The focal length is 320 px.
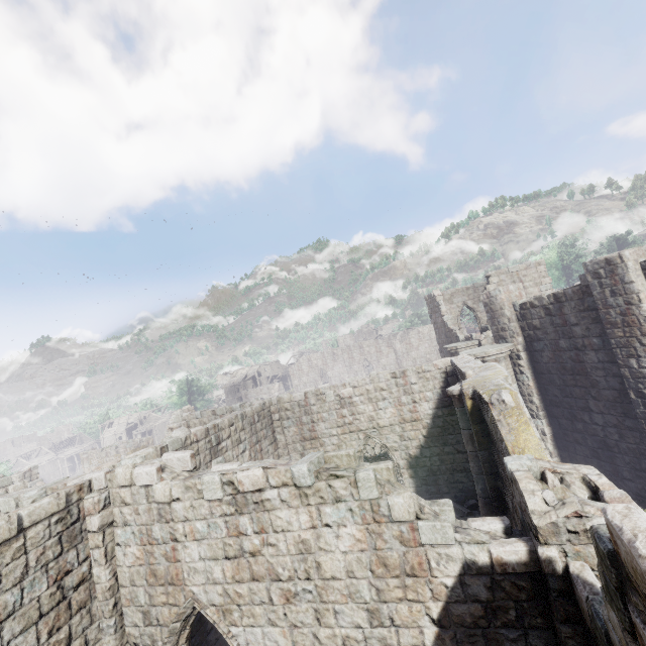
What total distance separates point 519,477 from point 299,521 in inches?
154

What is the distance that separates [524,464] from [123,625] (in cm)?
898

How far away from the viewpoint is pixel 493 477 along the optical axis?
8.90 meters

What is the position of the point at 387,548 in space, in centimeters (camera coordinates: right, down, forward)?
(110, 387, 554)

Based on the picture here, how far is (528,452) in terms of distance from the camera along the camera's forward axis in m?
6.72

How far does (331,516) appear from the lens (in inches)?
231

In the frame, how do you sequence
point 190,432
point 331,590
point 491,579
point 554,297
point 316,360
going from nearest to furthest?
point 491,579 → point 331,590 → point 190,432 → point 554,297 → point 316,360

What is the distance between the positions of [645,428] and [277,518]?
11.9 meters

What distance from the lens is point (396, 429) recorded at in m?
14.9

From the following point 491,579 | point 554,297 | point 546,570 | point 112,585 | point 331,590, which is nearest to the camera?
point 546,570

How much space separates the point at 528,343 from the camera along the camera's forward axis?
46.8 ft

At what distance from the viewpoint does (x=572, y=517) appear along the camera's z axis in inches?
174

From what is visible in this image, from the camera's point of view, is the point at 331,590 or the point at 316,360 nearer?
the point at 331,590

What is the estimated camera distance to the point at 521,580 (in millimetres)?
4930

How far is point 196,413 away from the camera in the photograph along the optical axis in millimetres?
17953

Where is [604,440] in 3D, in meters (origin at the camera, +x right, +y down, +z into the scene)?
(10.44, 4.37, 12.00)

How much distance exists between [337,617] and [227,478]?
312cm

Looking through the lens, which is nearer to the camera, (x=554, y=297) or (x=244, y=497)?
(x=244, y=497)

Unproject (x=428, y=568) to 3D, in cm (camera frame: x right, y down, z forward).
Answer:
(173, 404, 531)

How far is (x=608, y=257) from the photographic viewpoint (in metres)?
10.2

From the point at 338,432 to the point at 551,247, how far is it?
57050 mm

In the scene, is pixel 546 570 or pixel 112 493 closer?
pixel 546 570

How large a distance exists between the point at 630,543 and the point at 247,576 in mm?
6385
